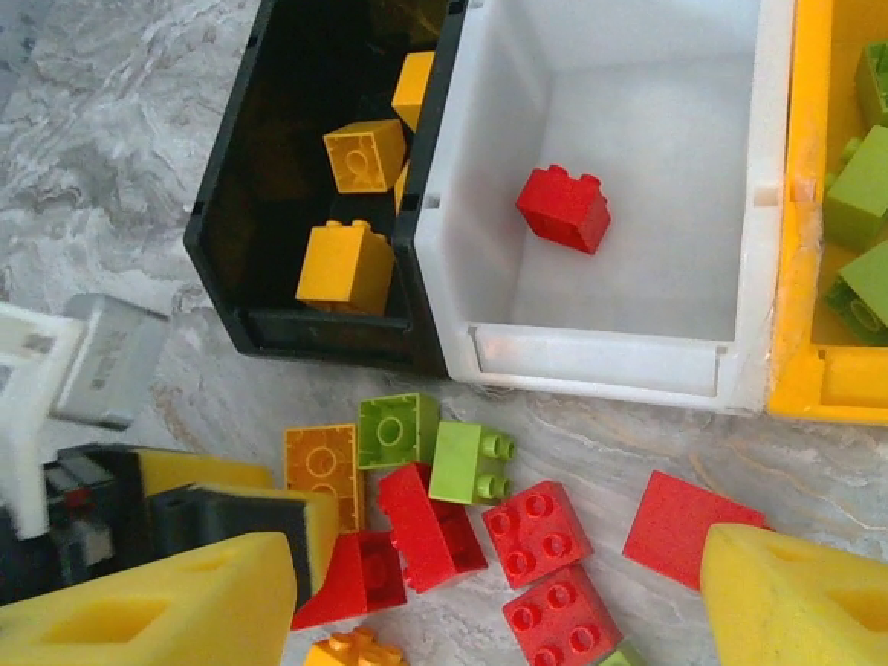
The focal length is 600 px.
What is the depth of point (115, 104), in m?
0.46
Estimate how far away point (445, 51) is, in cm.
23.9
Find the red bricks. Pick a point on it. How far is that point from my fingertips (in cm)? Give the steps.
Where the fingertips would meet: at (497, 558), depth ≈ 9.3 cm
Red bricks: at (534, 533), depth ≈ 23.1 cm
Ahead = object depth - fingertip depth = 23.1 - 9.3 = 13.8 cm
Right of the fingertips ≈ 1.6 cm
Down from the fingertips ≈ 4.3 cm
Total distance = sqrt(ahead^2 + right^2 + down^2) = sqrt(13.8^2 + 1.6^2 + 4.3^2) = 14.5 cm
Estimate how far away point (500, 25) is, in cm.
25.3
